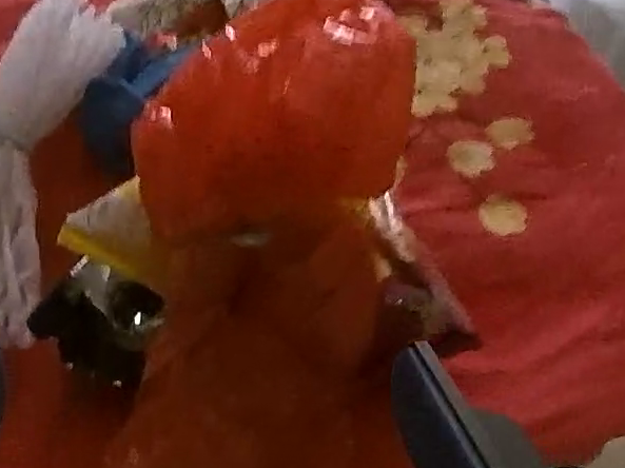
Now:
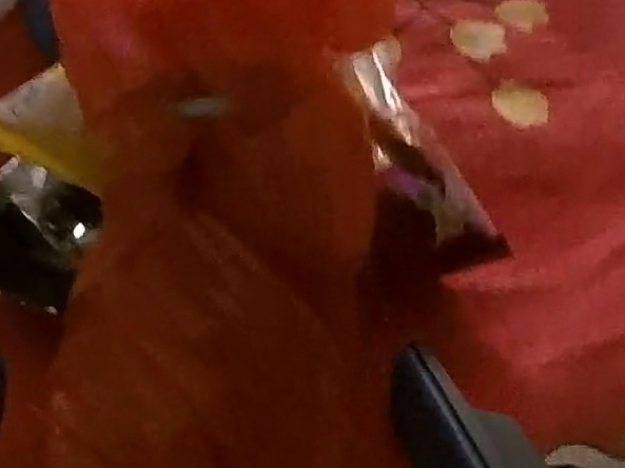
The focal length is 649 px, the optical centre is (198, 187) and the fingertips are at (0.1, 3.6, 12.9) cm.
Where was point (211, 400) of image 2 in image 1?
[249, 457]
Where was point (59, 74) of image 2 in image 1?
[130, 197]
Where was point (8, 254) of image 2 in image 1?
[82, 337]
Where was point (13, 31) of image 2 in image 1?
[70, 135]
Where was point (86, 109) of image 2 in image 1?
[158, 234]
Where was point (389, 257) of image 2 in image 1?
[386, 348]
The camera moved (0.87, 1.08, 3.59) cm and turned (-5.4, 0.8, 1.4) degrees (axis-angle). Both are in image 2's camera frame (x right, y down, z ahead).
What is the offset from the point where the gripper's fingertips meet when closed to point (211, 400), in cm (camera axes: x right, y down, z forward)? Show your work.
Same point in image 1: (249, 457)
Lens distortion: too large to triangulate
Depth ≈ 9.8 cm
Right of the camera = (x − centre x) × depth / focal length = (211 − 198) × 9.8 / 649 = 0.2 cm
Down from the camera = (y − centre y) × depth / focal length = (400 − 187) × 9.8 / 649 = 3.2 cm
From the fingertips = (right, down, depth) − fingertips = (0.2, 3.2, 9.8) − (0.1, 3.6, 12.9) = (0.1, -0.4, -3.1) cm
Would the fingertips close on that exact spot? maybe
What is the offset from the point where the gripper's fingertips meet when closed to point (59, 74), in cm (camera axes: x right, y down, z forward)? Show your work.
Same point in image 1: (130, 197)
Lens distortion: small
Corrected for the turn = (130, 197) rotated by (5.4, -0.8, -1.4) degrees = (120, 137)
Parallax in y = 137 − 74 = 63 px
Pixels from centre = 137 − 187 = -50 px
Depth = (focal length × move down − pixels from centre × move ahead) / parallax = (649 × 1.08 − (-50) × 3.59) / 63 = (700.92 − (-179.5)) / 63 = 880.42 / 63 = 14.0 cm
Right of the camera = (x − centre x) × depth / focal length = (59 − 198) × 14.0 / 649 = -3.0 cm
Down from the camera = (y − centre y) × depth / focal length = (74 − 187) × 14.0 / 649 = -2.4 cm
From the fingertips = (right, down, depth) − fingertips = (-3.0, -2.4, 14.0) − (0.1, 3.6, 12.9) = (-3.1, -6.0, 1.1) cm
Would the fingertips close on that exact spot? no
